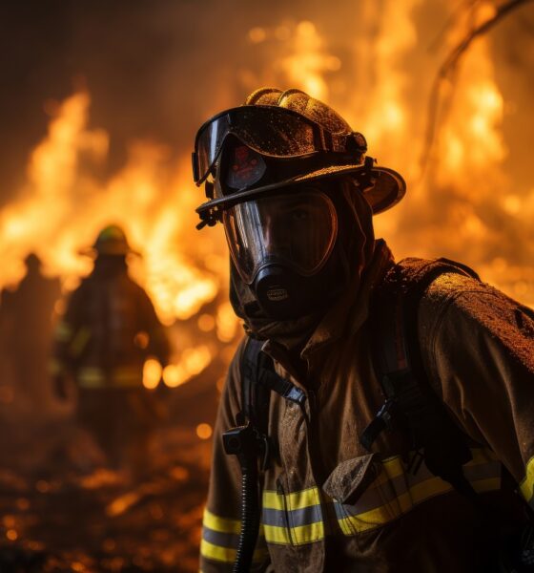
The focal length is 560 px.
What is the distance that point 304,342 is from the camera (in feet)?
5.94

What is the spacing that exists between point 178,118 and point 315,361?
1233 cm

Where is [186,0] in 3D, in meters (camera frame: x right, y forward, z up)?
(-1.78, 12.42, 6.30)

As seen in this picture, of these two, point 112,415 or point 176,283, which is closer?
point 112,415

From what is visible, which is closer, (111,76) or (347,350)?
(347,350)

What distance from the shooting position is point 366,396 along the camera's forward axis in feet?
5.43

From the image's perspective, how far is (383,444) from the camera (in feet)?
5.20

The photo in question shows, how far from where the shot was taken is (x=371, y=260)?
188 cm

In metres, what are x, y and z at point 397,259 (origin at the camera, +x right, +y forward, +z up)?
(2.19, 9.48, 0.46)

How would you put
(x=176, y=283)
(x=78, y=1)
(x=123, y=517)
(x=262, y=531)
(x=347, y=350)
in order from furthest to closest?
(x=78, y=1), (x=176, y=283), (x=123, y=517), (x=262, y=531), (x=347, y=350)

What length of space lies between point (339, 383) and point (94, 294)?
5300 mm

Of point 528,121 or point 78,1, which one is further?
point 78,1

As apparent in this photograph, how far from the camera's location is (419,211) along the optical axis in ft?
30.0

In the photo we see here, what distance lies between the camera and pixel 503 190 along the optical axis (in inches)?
327

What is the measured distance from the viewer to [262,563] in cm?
210

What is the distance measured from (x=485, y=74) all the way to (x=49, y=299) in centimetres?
857

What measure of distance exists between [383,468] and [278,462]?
0.44 m

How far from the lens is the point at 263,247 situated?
71.8 inches

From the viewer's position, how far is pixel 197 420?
9.05 metres

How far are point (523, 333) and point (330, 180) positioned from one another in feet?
2.51

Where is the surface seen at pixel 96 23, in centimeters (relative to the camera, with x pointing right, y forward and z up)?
(-398, 1318, 615)

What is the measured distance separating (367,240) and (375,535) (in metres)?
0.92

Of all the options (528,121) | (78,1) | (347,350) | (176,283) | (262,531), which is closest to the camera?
(347,350)
